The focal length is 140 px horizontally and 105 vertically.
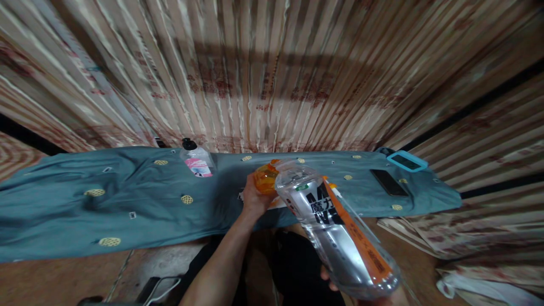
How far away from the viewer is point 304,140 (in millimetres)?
1017

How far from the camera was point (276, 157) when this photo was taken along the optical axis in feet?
1.948

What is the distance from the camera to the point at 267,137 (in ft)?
3.164

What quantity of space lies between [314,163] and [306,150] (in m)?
0.510

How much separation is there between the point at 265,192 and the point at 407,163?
2.577 ft

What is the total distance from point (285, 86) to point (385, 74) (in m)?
0.598

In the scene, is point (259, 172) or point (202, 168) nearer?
point (259, 172)

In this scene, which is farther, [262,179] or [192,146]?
[192,146]

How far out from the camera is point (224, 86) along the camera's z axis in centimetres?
73.7

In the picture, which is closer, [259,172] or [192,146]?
[259,172]

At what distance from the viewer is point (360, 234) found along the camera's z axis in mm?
173

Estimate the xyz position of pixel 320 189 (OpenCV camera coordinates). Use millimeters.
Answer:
(78, 64, 198)

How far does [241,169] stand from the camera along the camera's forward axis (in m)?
0.527

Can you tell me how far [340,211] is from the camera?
0.188m

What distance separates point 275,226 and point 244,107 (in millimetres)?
813

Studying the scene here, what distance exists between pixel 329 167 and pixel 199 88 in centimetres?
86.2

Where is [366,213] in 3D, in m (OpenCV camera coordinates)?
(0.345, 0.263, 0.475)

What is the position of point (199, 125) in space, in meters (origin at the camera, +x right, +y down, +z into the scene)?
(-0.477, -0.283, 0.946)

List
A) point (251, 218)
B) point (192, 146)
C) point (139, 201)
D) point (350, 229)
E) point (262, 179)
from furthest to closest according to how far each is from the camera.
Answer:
1. point (139, 201)
2. point (192, 146)
3. point (262, 179)
4. point (251, 218)
5. point (350, 229)

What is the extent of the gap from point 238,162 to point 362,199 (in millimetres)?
500

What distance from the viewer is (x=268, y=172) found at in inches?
12.14

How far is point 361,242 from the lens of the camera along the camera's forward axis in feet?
0.545

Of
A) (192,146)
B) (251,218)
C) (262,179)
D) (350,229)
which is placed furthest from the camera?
(192,146)
